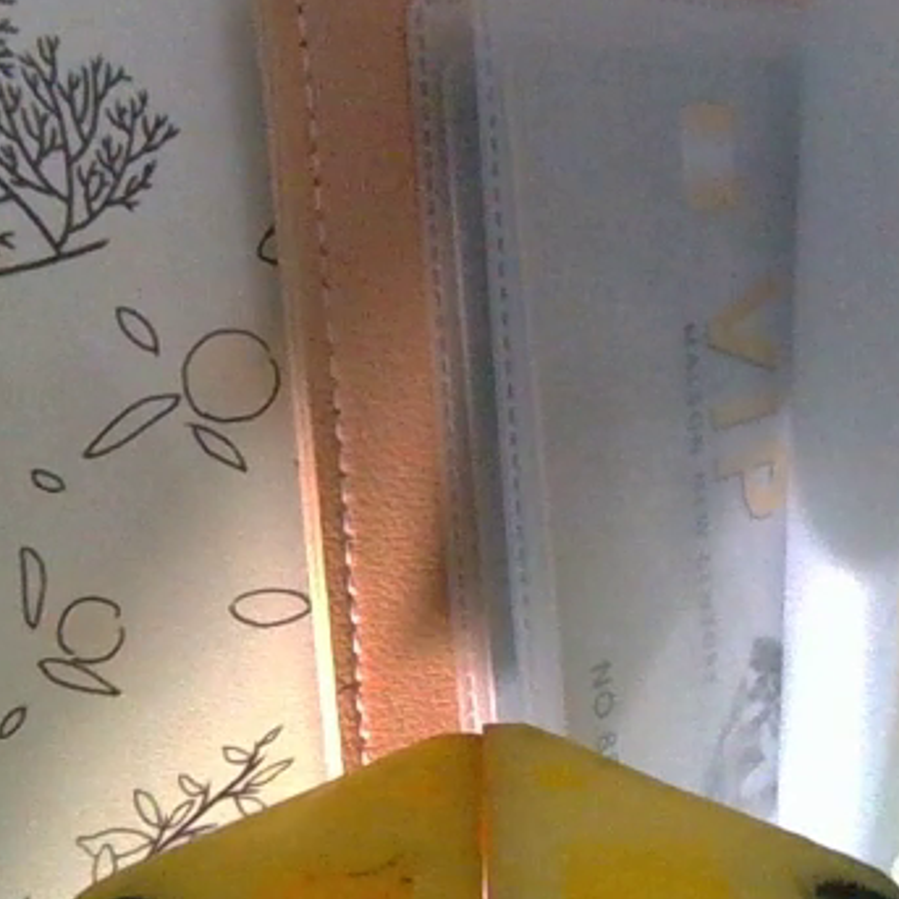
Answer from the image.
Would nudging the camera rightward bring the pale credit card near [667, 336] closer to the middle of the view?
Yes

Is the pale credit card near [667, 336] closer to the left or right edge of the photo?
Right

